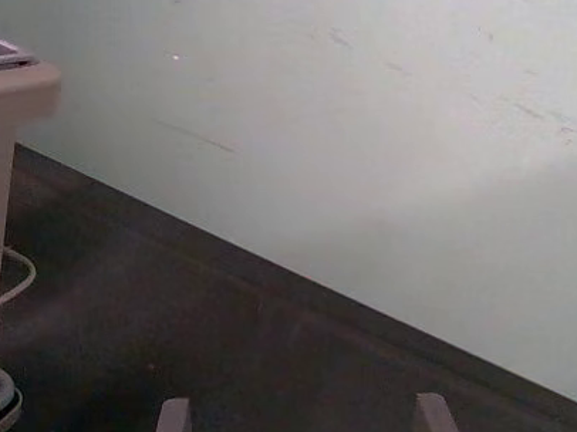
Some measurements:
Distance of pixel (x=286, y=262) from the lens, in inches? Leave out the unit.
30.6
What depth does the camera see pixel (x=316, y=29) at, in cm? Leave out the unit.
65.7
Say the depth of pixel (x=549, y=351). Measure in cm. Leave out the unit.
72.8
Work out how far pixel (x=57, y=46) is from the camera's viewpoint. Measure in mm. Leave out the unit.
752
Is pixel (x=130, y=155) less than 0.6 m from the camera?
No.
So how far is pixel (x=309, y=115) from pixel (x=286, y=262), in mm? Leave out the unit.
208
